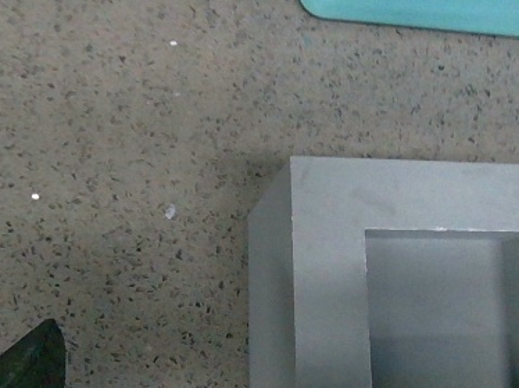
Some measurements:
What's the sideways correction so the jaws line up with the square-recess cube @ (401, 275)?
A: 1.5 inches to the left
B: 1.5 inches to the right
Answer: B: 1.5 inches to the right
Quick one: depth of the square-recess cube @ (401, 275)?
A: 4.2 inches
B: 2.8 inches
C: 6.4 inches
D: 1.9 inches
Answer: C: 6.4 inches
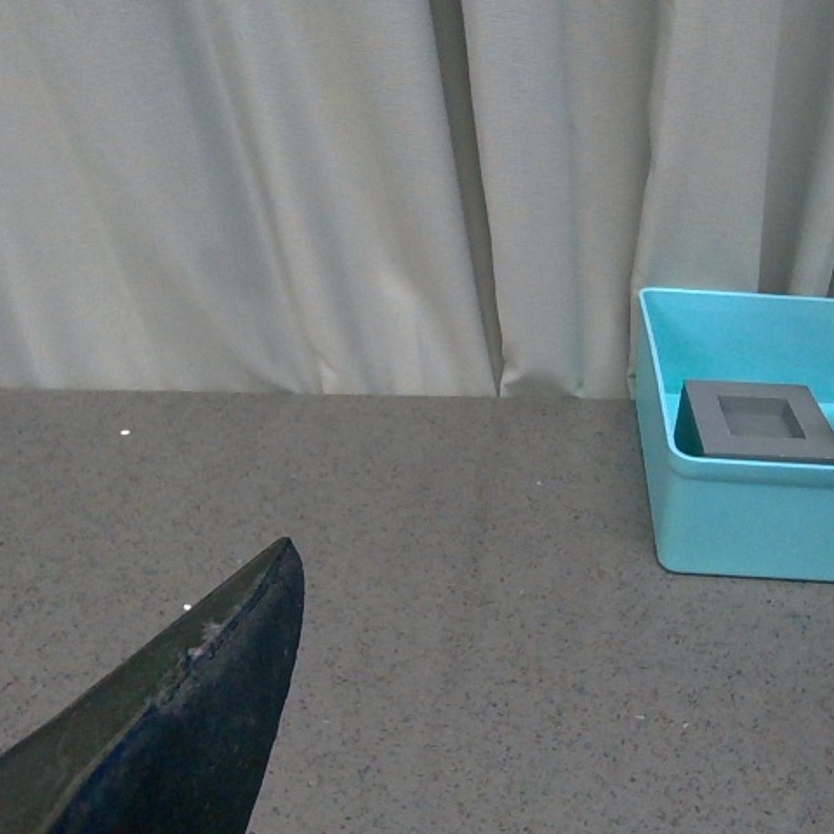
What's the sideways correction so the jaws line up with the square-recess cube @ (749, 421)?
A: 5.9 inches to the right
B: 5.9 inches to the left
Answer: A: 5.9 inches to the right
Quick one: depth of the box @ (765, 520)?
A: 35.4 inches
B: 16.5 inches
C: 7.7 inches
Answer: B: 16.5 inches
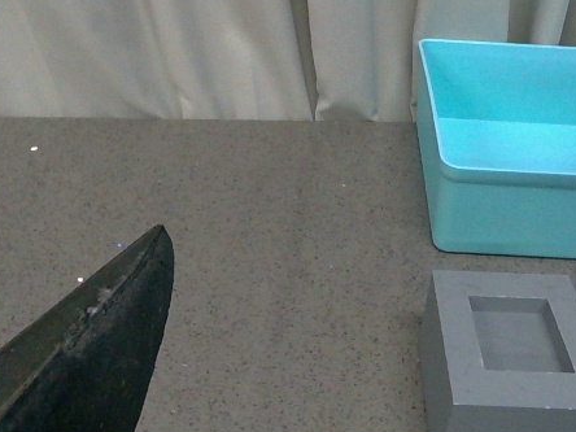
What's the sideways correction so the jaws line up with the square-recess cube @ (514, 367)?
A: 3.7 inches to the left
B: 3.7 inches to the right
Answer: B: 3.7 inches to the right
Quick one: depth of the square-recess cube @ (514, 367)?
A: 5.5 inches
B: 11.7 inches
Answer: B: 11.7 inches
